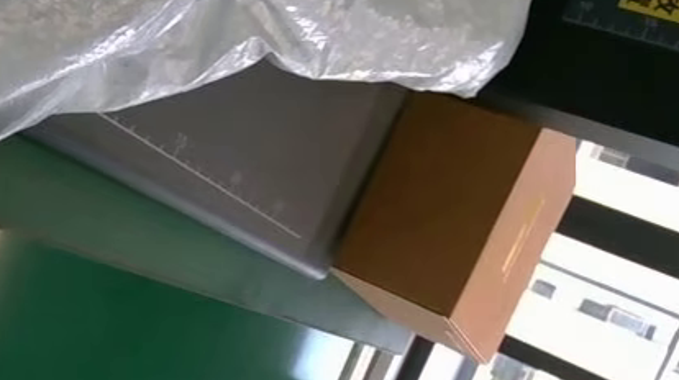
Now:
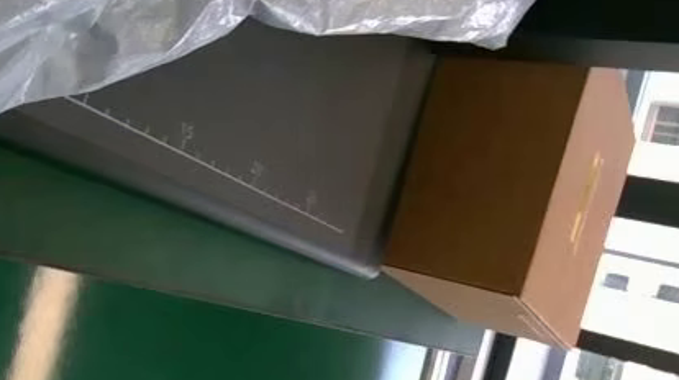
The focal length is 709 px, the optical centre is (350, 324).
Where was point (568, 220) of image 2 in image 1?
[502, 253]
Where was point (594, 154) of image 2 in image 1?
[536, 196]
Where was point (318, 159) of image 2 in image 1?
[291, 172]
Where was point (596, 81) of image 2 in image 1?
[545, 139]
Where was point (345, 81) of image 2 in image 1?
[326, 104]
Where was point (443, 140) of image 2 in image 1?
[405, 164]
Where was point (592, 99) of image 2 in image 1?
[543, 149]
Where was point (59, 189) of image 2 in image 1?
[58, 175]
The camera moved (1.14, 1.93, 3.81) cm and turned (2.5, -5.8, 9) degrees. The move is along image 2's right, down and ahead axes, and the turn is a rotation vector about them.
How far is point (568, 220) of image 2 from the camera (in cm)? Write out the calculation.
In image 1: (502, 253)
Lens distortion: small
With the camera's turn undone = (502, 253) rotated by (-2.5, 5.8, -9) degrees = (567, 253)
Shift in y = 253 − 220 = 33 px
Pixels from centre = 253 − 324 = -71 px
Depth = (focal length × move down − pixels from centre × move ahead) ÷ shift = (709 × 1.93 − (-71) × 3.81) ÷ 33 = (1368.37 − (-270.51)) ÷ 33 = 1638.88 ÷ 33 = 49.7 cm
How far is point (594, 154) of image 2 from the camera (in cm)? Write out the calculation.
In image 1: (536, 196)
Lens distortion: small
With the camera's turn undone = (536, 196) rotated by (-2.5, 5.8, -9) degrees = (592, 190)
Shift in y = 190 − 154 = 36 px
Pixels from centre = 190 − 324 = -134 px
Depth = (focal length × move down − pixels from centre × move ahead) ÷ shift = (709 × 1.93 − (-134) × 3.81) ÷ 36 = (1368.37 − (-510.54)) ÷ 36 = 1878.91 ÷ 36 = 52.2 cm
